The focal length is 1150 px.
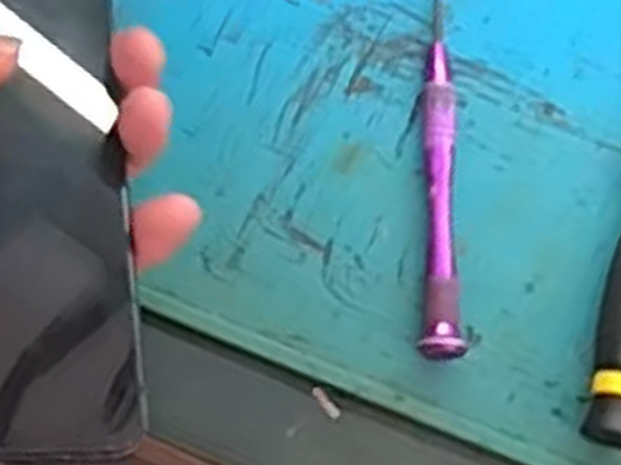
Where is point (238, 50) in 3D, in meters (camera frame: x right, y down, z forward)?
(-0.022, -0.057, 0.360)

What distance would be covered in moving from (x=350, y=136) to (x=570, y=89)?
7.1 centimetres

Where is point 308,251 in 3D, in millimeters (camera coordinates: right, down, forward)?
(-1, 6, 343)

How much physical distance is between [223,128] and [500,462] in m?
0.128

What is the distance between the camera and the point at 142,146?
305 millimetres

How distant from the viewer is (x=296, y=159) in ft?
1.152

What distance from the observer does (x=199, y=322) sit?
0.333 m

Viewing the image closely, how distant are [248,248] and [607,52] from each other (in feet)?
0.429

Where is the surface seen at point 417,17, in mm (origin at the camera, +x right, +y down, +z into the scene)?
(34, -68, 368)

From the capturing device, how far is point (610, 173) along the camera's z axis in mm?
361

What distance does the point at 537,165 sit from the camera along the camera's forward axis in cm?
36.0

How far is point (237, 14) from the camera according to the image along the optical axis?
36.3 centimetres

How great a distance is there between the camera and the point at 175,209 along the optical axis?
0.290 m

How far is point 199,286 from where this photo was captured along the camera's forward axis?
33.8cm

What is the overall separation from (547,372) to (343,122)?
9.6cm

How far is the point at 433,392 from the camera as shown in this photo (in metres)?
0.334

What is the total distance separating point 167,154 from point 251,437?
0.088 meters

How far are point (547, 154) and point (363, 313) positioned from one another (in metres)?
0.077
